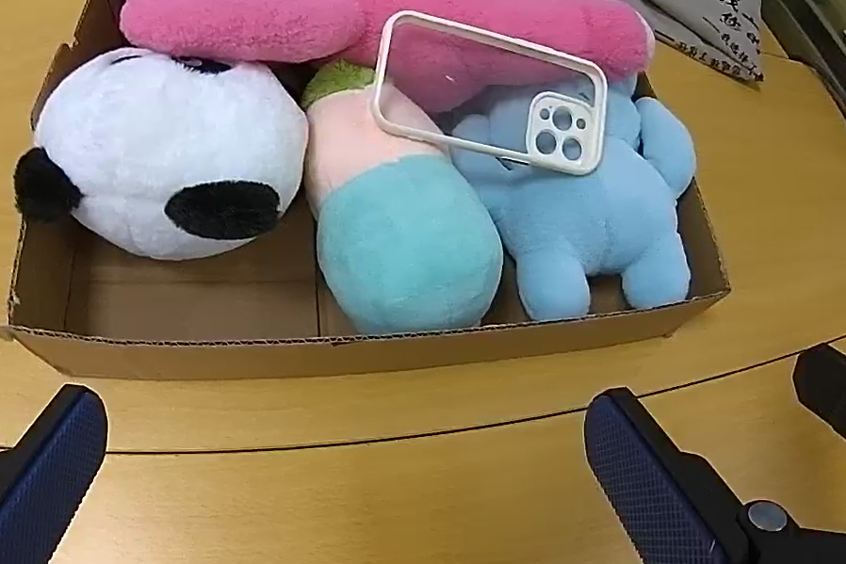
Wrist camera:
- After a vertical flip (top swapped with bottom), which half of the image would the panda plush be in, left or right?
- left
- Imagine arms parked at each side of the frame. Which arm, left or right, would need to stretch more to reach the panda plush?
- right
